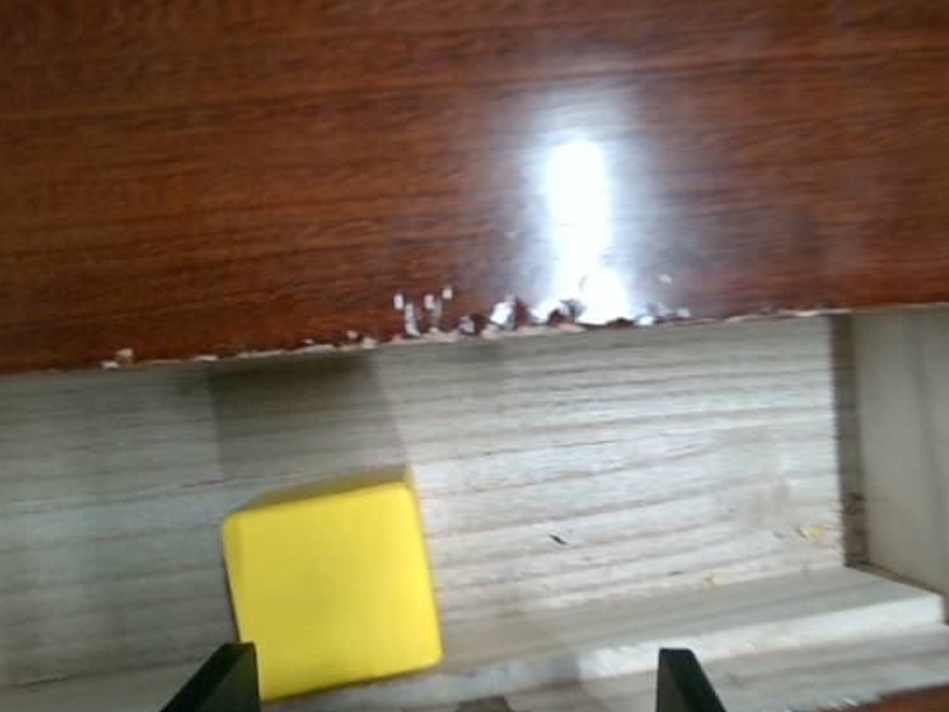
In the image from the wrist camera, what shift lines the gripper up on the yellow block in centimeters? Just the number. Count right and up as positive. -> [-3.5, 2.4]
Robot, how far forward along the approach axis is the yellow block from your fingertips in centimeters? Just the number. -> 1.0
